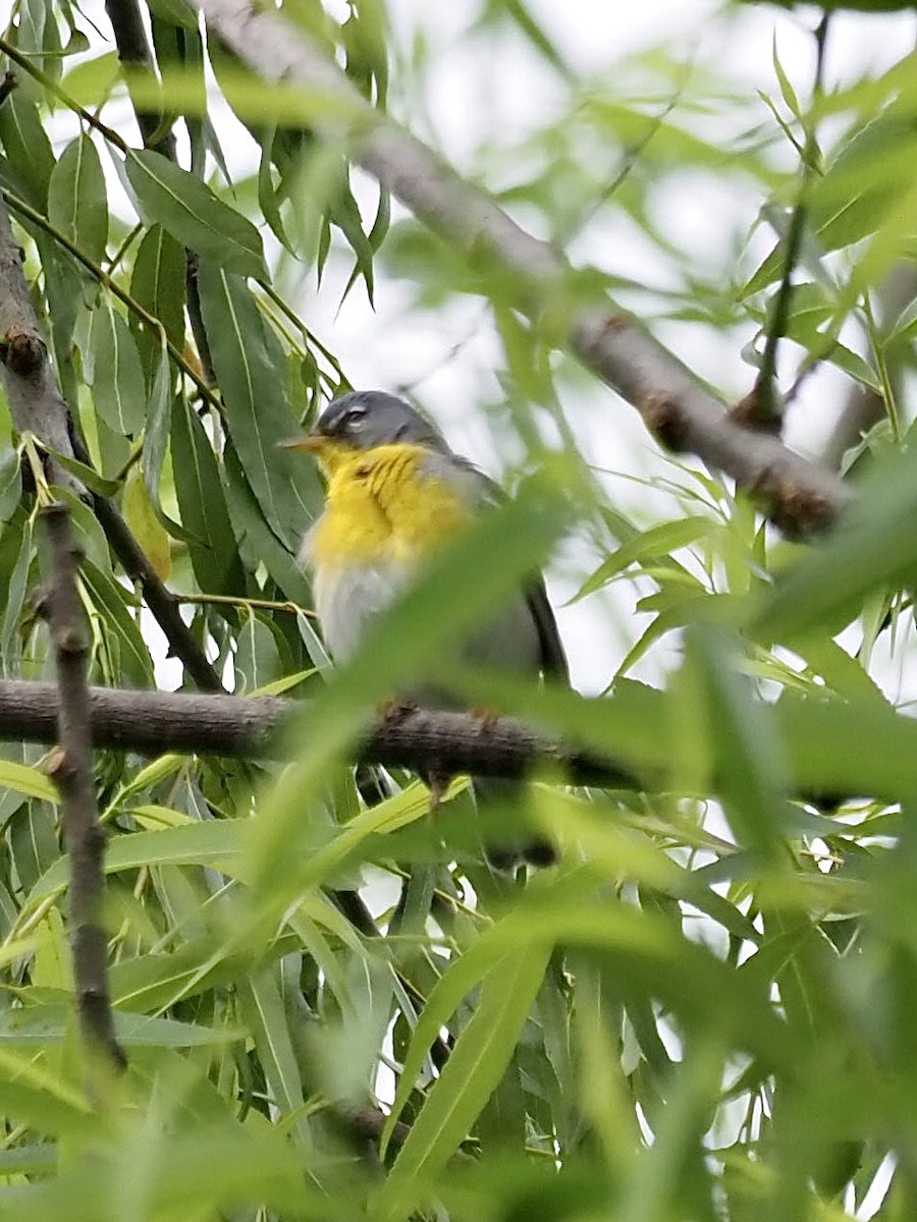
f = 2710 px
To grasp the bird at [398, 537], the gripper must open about 44 mm.
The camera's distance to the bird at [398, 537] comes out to 542 mm.
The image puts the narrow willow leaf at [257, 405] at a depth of 482 mm.
